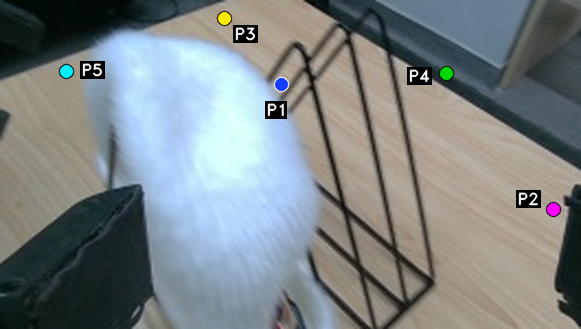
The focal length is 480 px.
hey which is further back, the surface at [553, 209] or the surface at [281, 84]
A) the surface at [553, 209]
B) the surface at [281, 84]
B
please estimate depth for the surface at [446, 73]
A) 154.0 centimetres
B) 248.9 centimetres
A
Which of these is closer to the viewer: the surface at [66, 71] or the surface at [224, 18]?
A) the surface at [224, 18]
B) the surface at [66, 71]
B
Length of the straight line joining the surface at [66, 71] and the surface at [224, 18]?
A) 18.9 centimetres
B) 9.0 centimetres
A
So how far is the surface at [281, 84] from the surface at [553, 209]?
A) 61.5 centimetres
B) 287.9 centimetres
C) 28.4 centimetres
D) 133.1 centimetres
C
